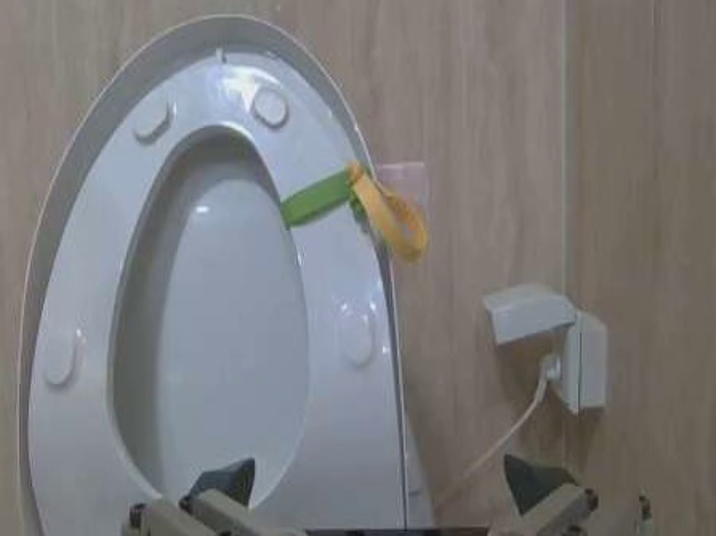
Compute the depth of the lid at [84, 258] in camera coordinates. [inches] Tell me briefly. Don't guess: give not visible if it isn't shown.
The lid at [84, 258] sits about 22 inches away.
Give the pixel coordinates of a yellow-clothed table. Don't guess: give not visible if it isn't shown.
not visible
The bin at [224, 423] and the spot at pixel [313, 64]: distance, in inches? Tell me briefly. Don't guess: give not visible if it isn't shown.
not visible
